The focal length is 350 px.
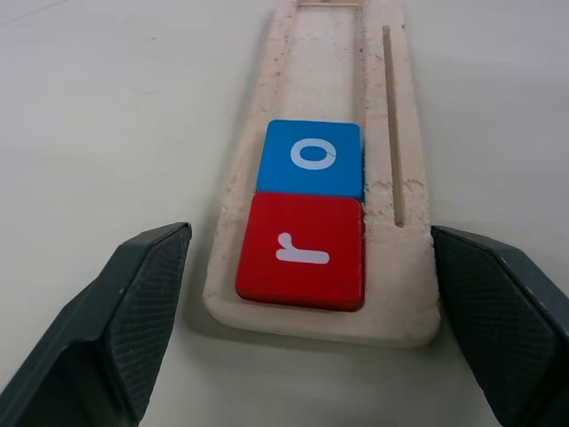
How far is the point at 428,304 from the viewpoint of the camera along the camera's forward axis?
8.5 cm

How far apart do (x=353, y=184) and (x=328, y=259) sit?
2.5 cm

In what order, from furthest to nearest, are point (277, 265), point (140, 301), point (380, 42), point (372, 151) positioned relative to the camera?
point (380, 42) > point (372, 151) > point (277, 265) > point (140, 301)

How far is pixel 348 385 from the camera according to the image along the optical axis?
8.6 centimetres

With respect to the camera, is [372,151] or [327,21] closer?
[372,151]

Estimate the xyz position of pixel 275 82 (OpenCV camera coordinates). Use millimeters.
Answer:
(-4, -52, 137)

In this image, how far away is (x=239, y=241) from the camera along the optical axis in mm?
98

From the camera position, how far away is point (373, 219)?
0.323ft

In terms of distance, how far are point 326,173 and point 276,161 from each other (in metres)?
0.02

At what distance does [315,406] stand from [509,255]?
55 millimetres

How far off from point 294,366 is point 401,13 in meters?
0.15

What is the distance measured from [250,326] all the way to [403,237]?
0.154ft

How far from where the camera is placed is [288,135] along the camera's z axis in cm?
11.2

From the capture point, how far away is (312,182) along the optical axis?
0.10 meters

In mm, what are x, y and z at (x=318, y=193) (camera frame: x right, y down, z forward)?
(10, -6, 99)

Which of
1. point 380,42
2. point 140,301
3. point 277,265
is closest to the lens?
point 140,301

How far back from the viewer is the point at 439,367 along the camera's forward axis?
0.09m

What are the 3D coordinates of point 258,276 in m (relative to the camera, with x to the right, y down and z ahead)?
(-0.007, 0.015, 0.086)

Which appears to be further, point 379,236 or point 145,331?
point 379,236

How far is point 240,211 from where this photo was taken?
0.343 feet

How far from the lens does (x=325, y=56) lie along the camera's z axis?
0.15 meters

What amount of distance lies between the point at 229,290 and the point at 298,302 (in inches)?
0.71

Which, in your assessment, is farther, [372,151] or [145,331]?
[372,151]
